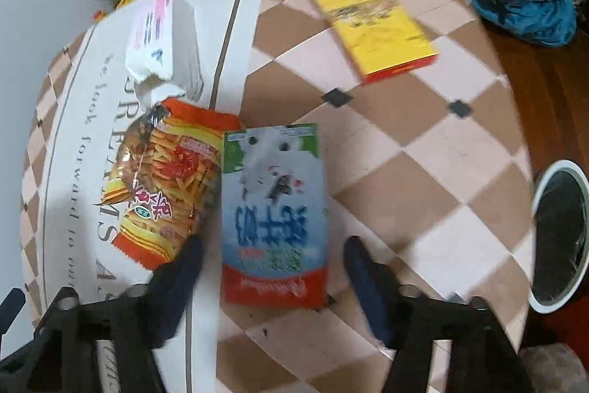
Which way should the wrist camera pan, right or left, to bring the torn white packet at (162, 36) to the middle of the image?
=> Left.
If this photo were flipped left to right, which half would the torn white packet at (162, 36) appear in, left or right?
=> Right.
